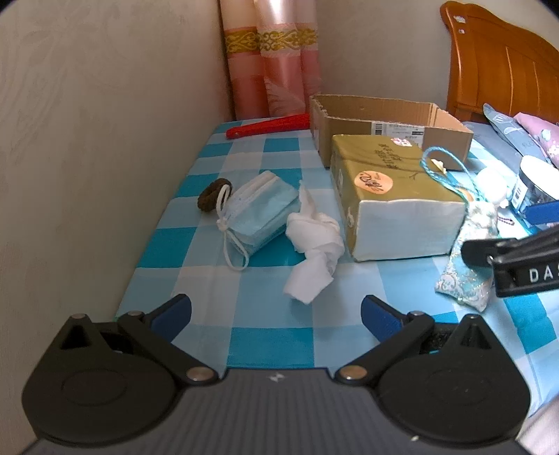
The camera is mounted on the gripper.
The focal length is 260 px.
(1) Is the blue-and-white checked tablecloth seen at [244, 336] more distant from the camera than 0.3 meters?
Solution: Nope
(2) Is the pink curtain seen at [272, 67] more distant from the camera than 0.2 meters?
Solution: Yep
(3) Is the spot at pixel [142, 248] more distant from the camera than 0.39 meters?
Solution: Nope
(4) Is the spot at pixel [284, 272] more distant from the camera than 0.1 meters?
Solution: Yep
